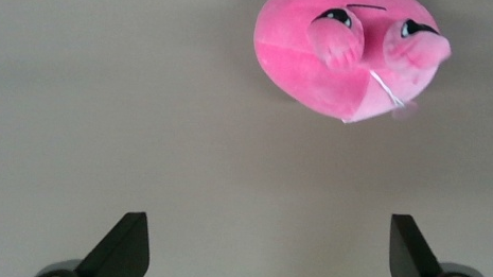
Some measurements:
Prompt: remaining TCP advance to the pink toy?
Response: Approximately 14 cm

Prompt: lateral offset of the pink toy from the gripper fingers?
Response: 5 cm to the right

